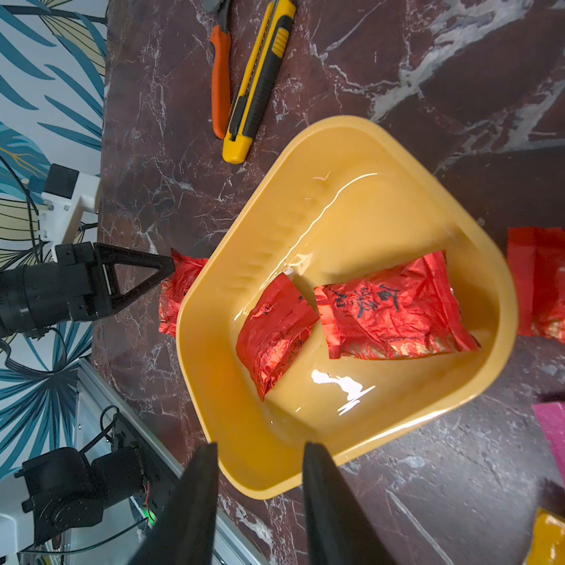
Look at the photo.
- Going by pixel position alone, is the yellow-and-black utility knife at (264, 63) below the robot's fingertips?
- no
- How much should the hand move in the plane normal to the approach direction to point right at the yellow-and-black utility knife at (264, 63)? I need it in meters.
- 0.003 meters right, 0.121 meters up
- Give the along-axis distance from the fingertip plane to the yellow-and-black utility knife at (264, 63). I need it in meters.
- approximately 0.272 meters
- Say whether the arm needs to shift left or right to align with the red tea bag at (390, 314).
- right
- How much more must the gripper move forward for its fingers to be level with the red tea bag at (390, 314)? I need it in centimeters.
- approximately 10.3 centimeters
